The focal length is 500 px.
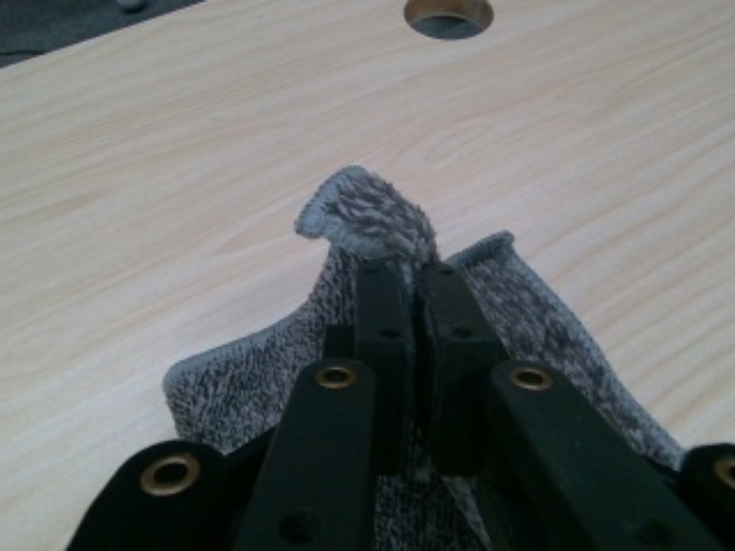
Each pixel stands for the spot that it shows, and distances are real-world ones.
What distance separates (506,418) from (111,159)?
0.227m

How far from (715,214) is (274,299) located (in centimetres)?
18.5

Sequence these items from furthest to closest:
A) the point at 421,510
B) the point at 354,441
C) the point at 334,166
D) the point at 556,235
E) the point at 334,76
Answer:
the point at 334,76
the point at 334,166
the point at 556,235
the point at 421,510
the point at 354,441

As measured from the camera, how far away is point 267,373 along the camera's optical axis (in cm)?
15.8

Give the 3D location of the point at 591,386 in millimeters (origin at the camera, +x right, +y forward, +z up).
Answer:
(74, 165, -37)

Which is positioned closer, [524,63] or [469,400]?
[469,400]

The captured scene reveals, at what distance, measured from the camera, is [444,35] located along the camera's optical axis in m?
0.280

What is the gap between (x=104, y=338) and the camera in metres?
0.185

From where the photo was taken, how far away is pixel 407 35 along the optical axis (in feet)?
0.897

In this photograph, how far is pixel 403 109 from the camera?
0.799 ft

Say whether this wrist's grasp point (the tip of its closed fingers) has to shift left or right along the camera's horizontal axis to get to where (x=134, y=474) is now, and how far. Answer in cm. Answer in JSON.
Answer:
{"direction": "left", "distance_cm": 3.6}

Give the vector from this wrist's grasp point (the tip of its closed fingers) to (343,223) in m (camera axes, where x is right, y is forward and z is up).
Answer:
(-0.014, 0.006, 0.020)

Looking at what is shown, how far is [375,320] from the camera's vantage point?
8.6 cm

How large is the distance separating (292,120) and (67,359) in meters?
0.143

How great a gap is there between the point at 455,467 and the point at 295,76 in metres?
0.228

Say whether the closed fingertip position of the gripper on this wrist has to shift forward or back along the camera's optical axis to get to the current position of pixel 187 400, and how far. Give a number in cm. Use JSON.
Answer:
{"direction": "forward", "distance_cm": 4.3}

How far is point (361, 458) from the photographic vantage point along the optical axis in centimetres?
5.8

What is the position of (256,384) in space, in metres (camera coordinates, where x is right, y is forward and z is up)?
(-0.035, 0.156, -0.034)

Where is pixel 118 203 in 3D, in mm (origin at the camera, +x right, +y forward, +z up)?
(-110, 218, 32)

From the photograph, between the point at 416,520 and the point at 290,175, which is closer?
the point at 416,520

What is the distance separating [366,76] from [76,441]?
0.207m

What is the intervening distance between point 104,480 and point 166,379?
0.037m

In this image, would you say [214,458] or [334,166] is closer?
[214,458]

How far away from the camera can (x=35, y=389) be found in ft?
0.575

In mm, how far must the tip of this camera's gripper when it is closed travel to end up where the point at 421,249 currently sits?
15

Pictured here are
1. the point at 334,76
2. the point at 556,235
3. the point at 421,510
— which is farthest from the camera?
the point at 334,76

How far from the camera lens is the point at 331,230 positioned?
4.70 inches
